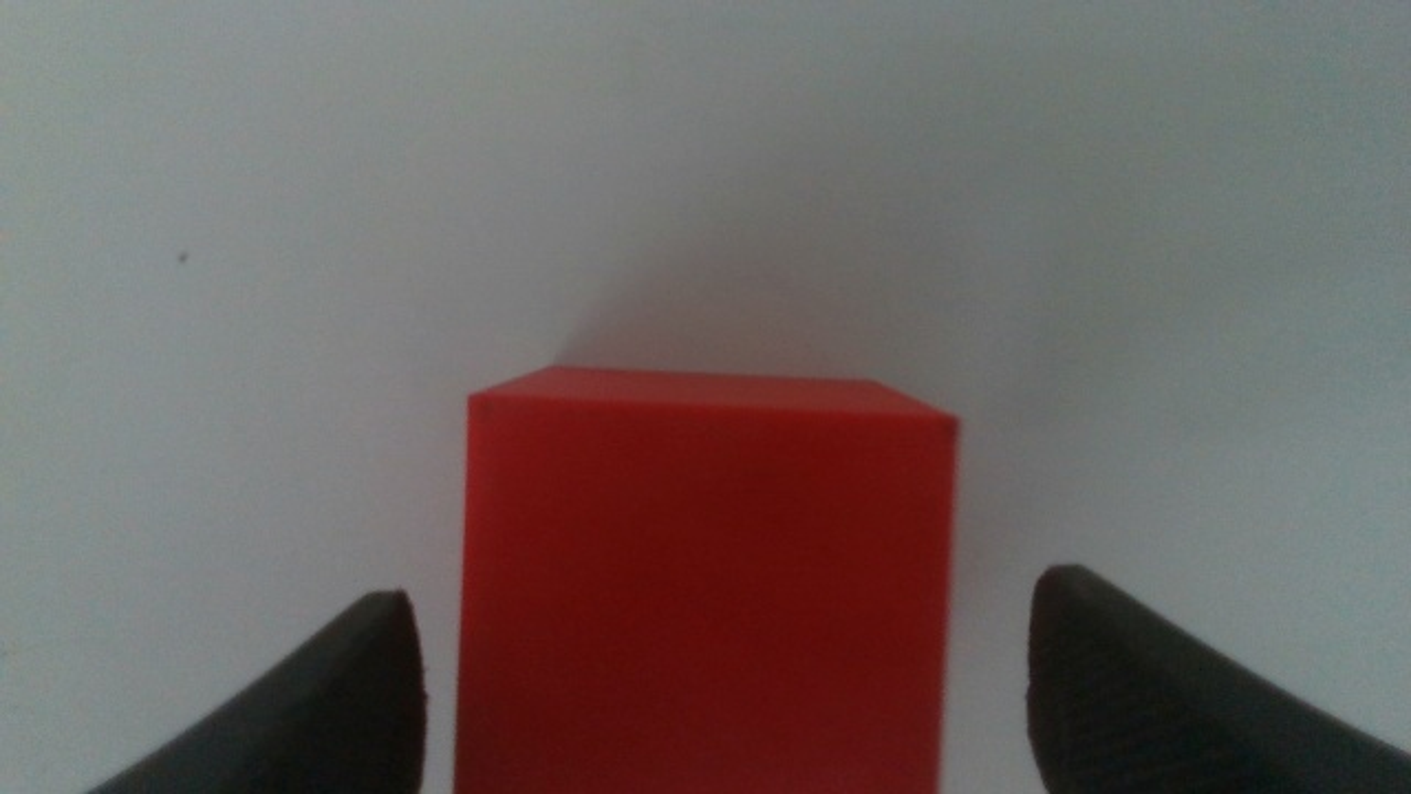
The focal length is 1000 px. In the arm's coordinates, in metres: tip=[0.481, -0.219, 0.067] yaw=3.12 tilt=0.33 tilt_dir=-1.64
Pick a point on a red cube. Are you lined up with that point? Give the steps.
Red cube: at (706, 585)
Spot straight below the gripper: (747, 641)
Error right in the image: about -0.004 m
Error up in the image: about 0.010 m
Image right, in the arm's axes = (cos(yaw), sin(yaw)) = (cos(3.12), sin(3.12)) = (-1.000, 0.022)
Image up, in the arm's axes = (-sin(yaw), cos(yaw)) = (-0.022, -1.000)
Move = error right * image right + error up * image up = -0.004 * (-1.000, 0.022) + 0.010 * (-0.022, -1.000) = (0.004, -0.010) m
Goal = tip + move = (0.481, -0.219) + (0.004, -0.010) = (0.485, -0.229) m
Distance to move = sqrt(0.004^2 + (-0.010)^2) = 0.011 m
Lined up (within 0.02 m)? 0.011 < 0.02, so yes
